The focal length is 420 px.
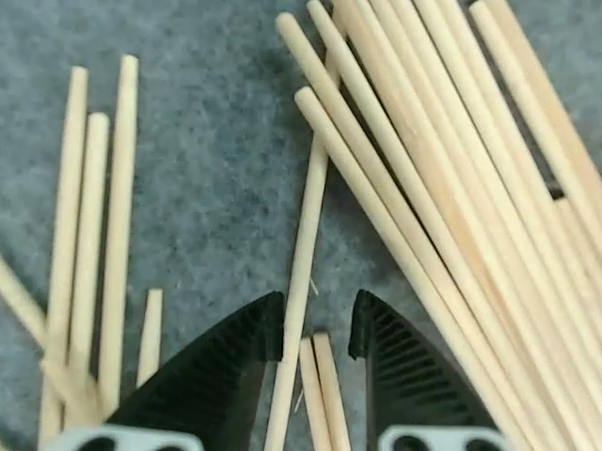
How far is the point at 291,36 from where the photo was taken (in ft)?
0.40

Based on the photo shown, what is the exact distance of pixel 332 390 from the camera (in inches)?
5.18

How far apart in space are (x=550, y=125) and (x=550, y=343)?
67 mm

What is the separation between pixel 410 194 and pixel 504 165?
0.03 meters

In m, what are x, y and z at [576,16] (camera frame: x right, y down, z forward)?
(0.082, -0.065, 0.131)

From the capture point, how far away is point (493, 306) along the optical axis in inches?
5.23

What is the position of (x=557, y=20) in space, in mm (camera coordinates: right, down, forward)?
(76, -63, 130)

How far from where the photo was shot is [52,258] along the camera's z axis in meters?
0.12

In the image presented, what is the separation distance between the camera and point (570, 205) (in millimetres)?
131

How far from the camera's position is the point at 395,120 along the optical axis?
5.07 inches

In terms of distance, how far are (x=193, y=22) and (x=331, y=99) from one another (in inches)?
1.85

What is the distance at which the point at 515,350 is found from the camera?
0.13 metres

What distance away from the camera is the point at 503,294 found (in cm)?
13.1

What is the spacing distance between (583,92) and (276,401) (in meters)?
0.14

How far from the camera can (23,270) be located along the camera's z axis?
0.421ft

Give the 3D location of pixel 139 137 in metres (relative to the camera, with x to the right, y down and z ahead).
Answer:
(-0.052, -0.027, 0.128)

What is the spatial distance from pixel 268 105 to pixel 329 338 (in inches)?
2.92

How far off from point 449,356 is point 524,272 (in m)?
0.04
